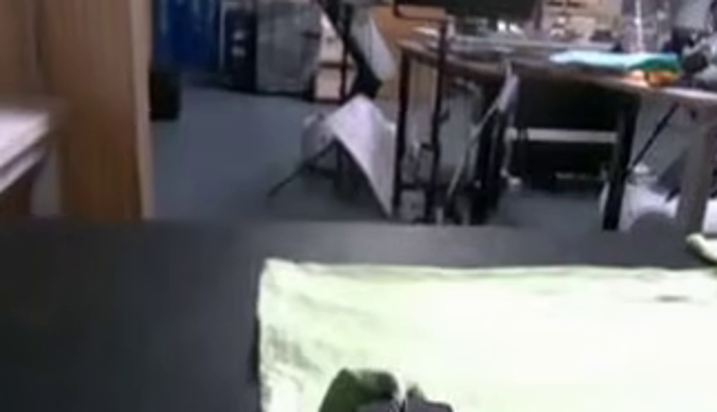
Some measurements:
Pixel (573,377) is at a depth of 37.5 cm.
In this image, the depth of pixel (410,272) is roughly 49.2 cm.
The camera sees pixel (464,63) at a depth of 241.0 cm.
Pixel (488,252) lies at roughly 55.2 cm from the camera.
